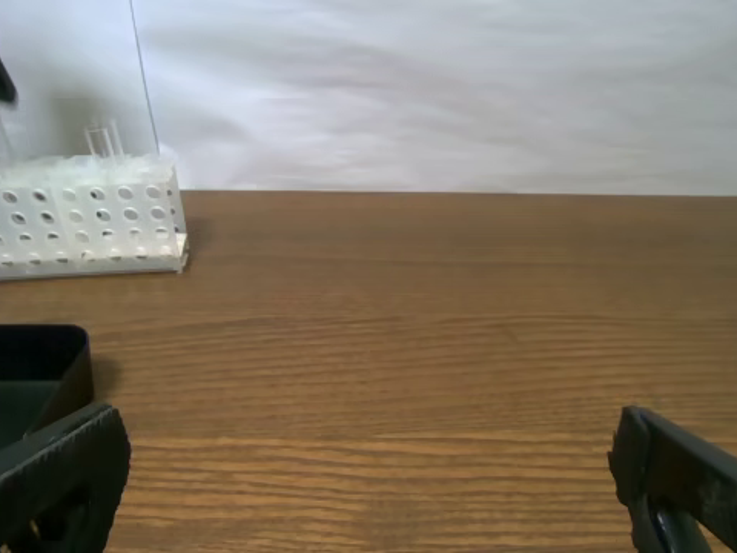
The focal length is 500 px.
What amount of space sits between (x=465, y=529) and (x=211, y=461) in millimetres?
146

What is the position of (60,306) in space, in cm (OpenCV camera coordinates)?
(-25.5, 2.5, 41.3)

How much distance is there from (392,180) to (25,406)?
44.7 centimetres

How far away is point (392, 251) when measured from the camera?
1.656ft

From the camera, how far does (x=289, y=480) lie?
279 millimetres

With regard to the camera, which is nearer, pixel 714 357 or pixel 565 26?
pixel 714 357

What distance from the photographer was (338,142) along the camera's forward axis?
600 millimetres

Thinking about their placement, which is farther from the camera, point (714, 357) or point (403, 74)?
point (403, 74)

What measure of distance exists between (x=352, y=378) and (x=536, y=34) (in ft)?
1.404

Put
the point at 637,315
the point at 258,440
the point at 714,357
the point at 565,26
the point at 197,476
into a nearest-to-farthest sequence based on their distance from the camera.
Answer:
the point at 197,476, the point at 258,440, the point at 714,357, the point at 637,315, the point at 565,26

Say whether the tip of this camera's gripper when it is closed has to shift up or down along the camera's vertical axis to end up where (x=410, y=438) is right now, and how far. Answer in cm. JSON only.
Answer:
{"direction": "down", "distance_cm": 6.8}

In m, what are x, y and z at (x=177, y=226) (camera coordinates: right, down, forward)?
(-0.172, -0.045, 0.452)

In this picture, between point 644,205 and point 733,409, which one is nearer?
point 733,409

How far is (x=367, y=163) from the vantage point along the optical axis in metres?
0.615

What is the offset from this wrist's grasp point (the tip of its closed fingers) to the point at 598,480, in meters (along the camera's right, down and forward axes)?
(0.131, 0.085, 0.186)

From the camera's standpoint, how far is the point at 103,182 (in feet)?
1.341

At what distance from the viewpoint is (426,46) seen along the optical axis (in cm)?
54.5

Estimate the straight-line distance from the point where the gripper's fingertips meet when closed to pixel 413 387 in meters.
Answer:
0.251

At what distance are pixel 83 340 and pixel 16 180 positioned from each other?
18.2 cm

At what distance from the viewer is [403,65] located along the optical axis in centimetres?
55.5

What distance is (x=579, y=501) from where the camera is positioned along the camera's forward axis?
27.4 cm

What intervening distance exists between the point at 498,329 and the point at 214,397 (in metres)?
0.220

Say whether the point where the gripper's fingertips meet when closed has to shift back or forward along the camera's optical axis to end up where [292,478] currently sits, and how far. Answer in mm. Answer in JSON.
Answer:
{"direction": "forward", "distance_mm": 181}

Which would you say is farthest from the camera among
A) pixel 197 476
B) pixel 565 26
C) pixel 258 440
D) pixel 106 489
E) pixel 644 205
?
pixel 644 205

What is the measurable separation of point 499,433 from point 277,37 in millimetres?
457

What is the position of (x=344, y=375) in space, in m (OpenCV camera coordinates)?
(-0.017, 0.069, 0.351)

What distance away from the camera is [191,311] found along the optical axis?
411 mm
